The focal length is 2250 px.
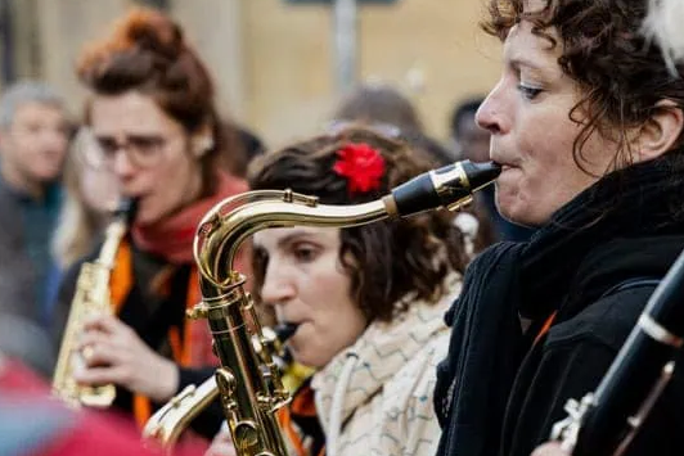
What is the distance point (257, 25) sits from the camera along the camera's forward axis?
1228 cm

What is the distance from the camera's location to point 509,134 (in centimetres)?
350

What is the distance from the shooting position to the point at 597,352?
303 cm

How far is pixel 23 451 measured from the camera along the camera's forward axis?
5.06 feet

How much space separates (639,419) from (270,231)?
2.25 m

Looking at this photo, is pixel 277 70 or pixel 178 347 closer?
pixel 178 347

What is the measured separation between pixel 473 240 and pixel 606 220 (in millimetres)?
1646

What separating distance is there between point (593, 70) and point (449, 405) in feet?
1.95

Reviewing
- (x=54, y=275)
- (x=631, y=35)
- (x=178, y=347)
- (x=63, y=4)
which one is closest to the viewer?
(x=631, y=35)

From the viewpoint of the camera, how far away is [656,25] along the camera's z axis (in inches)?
107

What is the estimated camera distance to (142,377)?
5.46 m

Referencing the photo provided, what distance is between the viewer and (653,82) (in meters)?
3.48

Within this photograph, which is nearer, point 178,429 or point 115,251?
point 178,429

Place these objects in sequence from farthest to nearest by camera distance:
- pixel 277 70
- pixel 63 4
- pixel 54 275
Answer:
1. pixel 63 4
2. pixel 277 70
3. pixel 54 275

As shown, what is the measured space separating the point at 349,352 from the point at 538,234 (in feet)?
4.18

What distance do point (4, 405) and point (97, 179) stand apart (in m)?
5.62

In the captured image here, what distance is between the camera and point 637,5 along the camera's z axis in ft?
11.3

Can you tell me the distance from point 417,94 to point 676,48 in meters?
9.67

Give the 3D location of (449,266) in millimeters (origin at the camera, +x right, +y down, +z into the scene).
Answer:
(231, 83, 4827)

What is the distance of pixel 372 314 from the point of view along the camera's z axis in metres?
4.76

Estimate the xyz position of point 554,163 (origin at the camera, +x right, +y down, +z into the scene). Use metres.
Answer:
(0.33, -0.10, 3.48)

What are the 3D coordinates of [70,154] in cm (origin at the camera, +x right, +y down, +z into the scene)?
(-101, -27, 838)

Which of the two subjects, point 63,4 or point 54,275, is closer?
point 54,275
